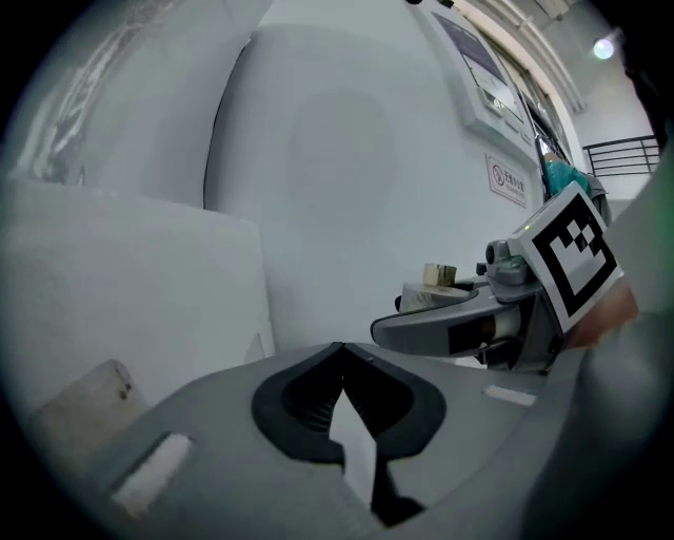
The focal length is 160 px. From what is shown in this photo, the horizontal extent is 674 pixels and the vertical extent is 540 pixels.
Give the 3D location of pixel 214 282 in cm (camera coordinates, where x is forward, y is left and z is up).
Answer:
(11.7, 10.7, -1.3)

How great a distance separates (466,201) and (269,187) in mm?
412

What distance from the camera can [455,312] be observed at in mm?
82

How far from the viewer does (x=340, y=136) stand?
0.234 meters

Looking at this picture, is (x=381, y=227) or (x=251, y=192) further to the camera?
(x=381, y=227)

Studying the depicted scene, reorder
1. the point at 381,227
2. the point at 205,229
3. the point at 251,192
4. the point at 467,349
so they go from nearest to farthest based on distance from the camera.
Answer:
the point at 467,349
the point at 205,229
the point at 251,192
the point at 381,227

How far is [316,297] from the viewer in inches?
10.51

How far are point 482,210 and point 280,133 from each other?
479 millimetres

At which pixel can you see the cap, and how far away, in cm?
[439, 276], 12.5 cm

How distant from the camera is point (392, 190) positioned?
0.263 m

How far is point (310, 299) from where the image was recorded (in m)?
0.265

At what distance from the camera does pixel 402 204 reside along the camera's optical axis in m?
0.270

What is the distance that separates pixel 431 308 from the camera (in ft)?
0.330

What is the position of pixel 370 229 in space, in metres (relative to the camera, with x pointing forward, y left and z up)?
(0.266, -0.055, 0.066)

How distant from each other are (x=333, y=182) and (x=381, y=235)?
0.122m

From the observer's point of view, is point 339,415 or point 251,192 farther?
point 339,415

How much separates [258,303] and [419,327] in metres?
0.200

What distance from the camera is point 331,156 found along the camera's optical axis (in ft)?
0.778
